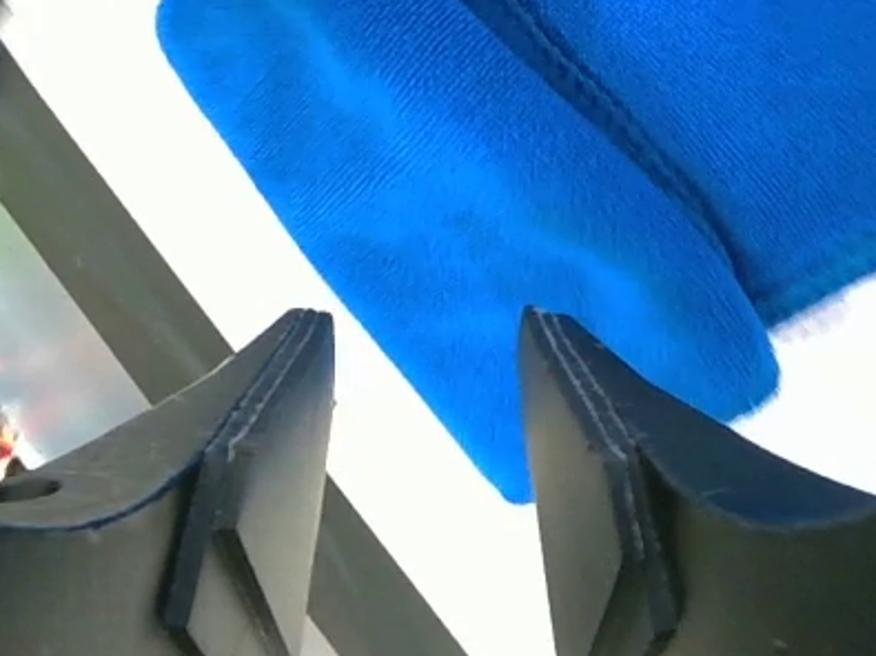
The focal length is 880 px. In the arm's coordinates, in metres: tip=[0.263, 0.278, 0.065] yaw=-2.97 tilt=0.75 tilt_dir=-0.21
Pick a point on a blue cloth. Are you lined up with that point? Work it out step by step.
Blue cloth: pixel (633, 5)
Spot straight below the gripper: (523, 231)
Error right in the picture ≈ 0.005 m
Error up in the picture ≈ 0.041 m
Picture right, in the arm's axes = (cos(yaw), sin(yaw)) = (cos(-2.97), sin(-2.97)) = (-0.985, -0.171)
Picture up, in the arm's axes = (-sin(yaw), cos(yaw)) = (0.171, -0.985)
Move = error right × picture right + error up × picture up = 0.005 × (-0.985, -0.171) + 0.041 × (0.171, -0.985) = (0.002, -0.041) m
New position = tip + move = (0.263, 0.278) + (0.002, -0.041) = (0.265, 0.237) m
Length of the move = √(0.002² + (-0.041)²) = 0.041 m
Lined up (within 0.02 m)? 0.041 ≥ 0.02, so no
